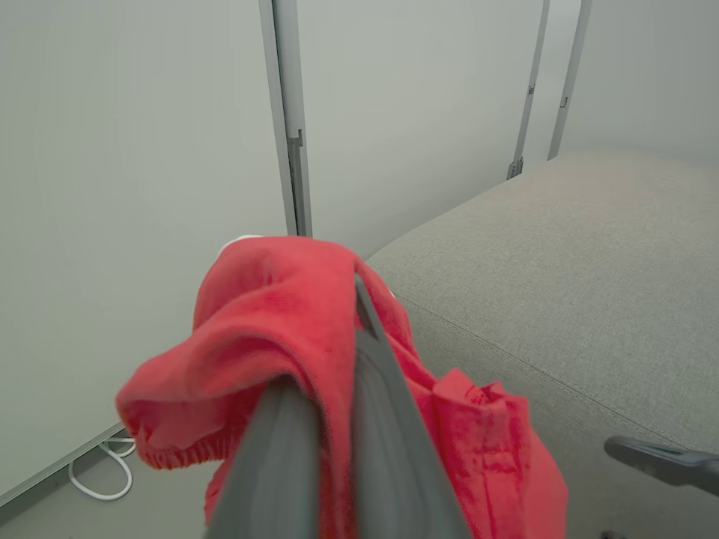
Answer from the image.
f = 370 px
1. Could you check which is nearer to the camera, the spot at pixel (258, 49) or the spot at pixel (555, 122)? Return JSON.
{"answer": "spot at pixel (258, 49)"}
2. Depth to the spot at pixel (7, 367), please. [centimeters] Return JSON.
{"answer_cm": 49.3}
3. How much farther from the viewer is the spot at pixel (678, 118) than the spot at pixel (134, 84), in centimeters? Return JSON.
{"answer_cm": 59.2}
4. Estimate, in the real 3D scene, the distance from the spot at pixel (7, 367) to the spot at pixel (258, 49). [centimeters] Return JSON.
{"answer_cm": 63.3}
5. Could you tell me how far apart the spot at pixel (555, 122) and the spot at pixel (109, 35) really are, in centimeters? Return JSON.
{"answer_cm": 144.6}
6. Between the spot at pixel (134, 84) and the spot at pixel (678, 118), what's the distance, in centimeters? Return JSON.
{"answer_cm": 142.2}
